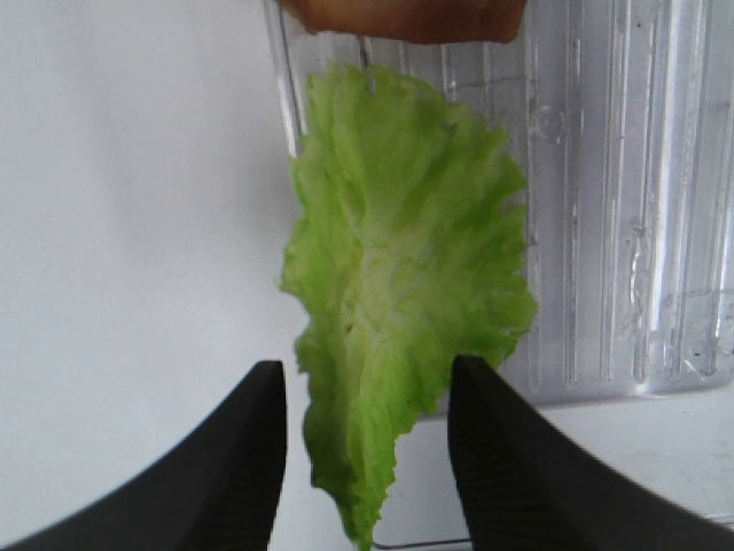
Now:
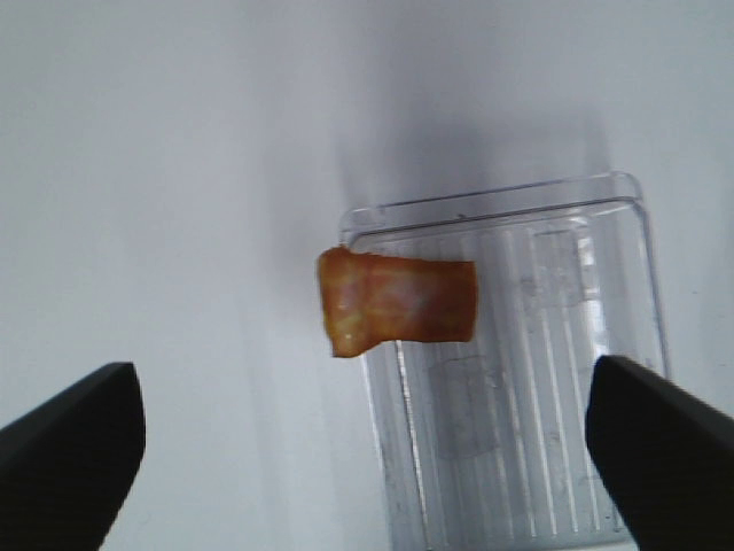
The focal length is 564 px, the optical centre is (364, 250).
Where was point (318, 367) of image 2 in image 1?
[211, 98]
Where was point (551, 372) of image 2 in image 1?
[658, 112]
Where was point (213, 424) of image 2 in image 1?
[21, 202]
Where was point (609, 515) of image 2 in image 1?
[707, 353]
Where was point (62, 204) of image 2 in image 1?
out of view
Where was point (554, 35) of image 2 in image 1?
out of view
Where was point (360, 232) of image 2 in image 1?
out of view
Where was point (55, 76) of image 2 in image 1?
out of view
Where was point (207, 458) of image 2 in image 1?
[19, 262]
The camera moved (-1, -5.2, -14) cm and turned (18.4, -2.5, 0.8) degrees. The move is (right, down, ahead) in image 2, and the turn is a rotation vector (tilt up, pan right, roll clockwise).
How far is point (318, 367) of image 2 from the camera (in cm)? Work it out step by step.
Same point in image 1: (211, 98)
Lens distortion: small
Corrected for the turn = (211, 98) rotated by (-18.4, 2.5, -0.8) degrees = (241, 285)
Disparity in y = 285 - 367 = -82 px
Pixels from centre = 285 - 250 = 35 px
Depth = (focal length * move down - pixels from centre * move ahead) / disparity = (564 * (-5.2) - 35 * (-14)) / (-82) = (-2932.8 - (-490)) / (-82) = -2442.8 / (-82) = 29.8 cm
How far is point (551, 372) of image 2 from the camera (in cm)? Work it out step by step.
Same point in image 1: (658, 112)
Lens distortion: small
Corrected for the turn = (658, 112) rotated by (-18.4, 2.5, -0.8) degrees = (681, 291)
Disparity in x = 681 - 551 = 130 px
Pixels from centre = 681 - 364 = 317 px
Depth = (focal length * move right - pixels from centre * move ahead) / disparity = (564 * (-1) - 317 * (-14)) / 130 = (-564 - (-4438)) / 130 = 3874 / 130 = 29.8 cm
